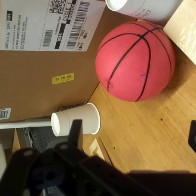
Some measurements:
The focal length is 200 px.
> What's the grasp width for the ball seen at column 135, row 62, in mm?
112 mm.
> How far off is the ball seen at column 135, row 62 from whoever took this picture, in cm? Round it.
25 cm.
